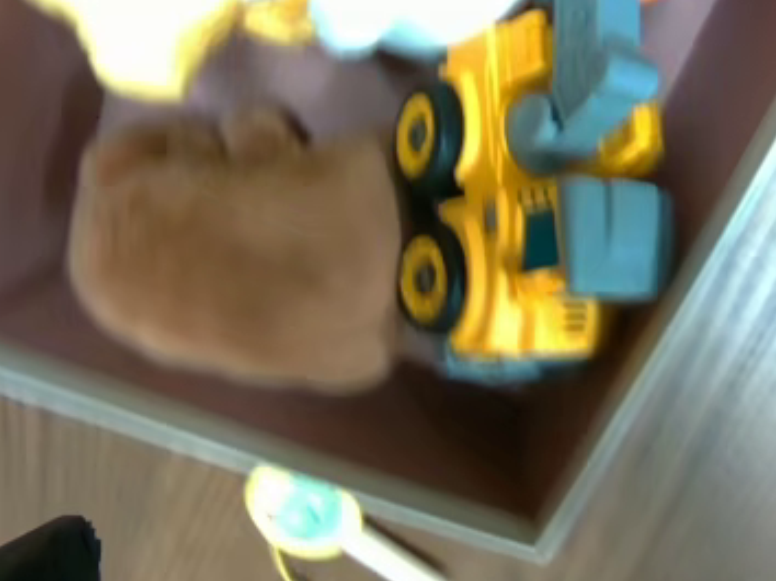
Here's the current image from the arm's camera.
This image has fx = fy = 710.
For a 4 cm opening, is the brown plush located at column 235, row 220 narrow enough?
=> No.
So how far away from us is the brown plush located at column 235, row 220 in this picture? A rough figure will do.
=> 19 cm.
